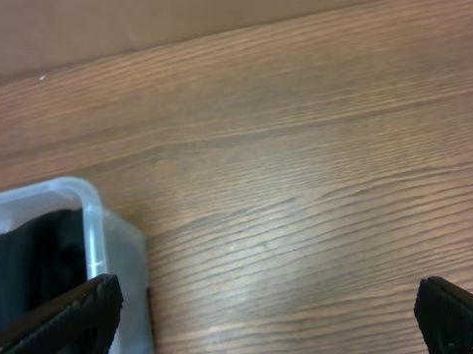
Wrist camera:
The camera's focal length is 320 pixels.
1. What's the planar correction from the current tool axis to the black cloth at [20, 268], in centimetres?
Left: 17.7 centimetres, down: 8.3 centimetres
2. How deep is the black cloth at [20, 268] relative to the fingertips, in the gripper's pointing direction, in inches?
4.1 inches
